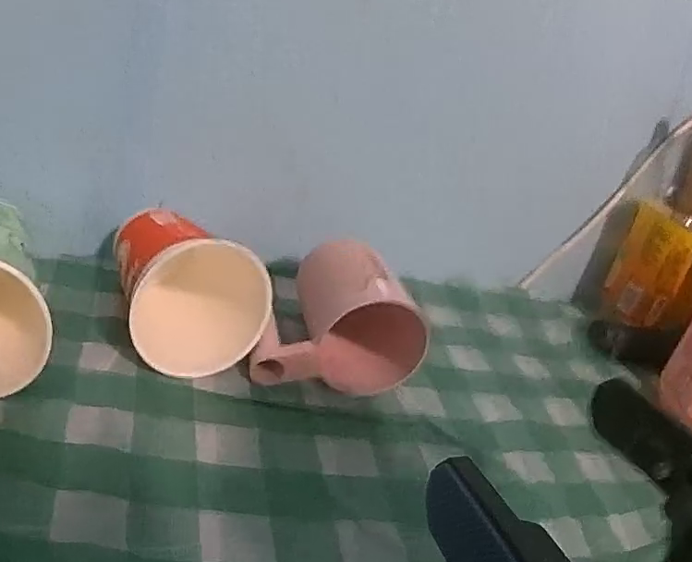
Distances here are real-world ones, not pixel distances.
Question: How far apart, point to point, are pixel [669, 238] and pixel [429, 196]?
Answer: About 27.8 centimeters.

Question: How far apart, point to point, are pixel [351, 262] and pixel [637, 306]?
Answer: About 37.6 centimeters.

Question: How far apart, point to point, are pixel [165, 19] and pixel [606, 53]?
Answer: About 40.6 centimeters.

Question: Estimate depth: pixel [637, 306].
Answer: About 56.7 centimeters.

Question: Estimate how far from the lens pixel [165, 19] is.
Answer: About 34.0 centimeters.

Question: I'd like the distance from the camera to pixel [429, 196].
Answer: About 49.5 centimeters.

